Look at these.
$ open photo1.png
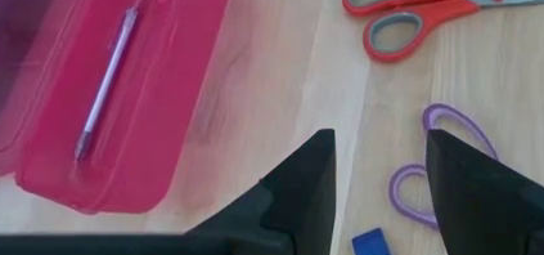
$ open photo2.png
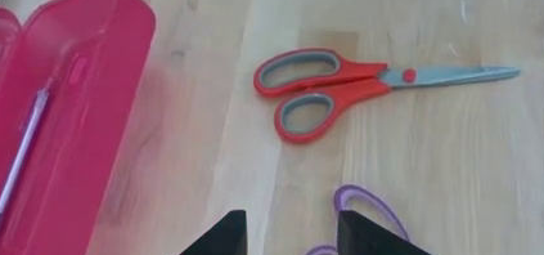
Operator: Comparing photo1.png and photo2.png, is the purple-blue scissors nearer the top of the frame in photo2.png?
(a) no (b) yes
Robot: a
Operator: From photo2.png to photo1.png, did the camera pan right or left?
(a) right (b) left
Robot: b
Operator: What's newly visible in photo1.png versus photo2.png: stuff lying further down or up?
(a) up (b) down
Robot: b
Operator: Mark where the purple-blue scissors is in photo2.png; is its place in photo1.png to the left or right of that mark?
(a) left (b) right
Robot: b
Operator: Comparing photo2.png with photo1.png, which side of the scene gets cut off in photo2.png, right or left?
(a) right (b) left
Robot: b
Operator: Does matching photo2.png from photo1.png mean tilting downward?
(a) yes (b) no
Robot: b
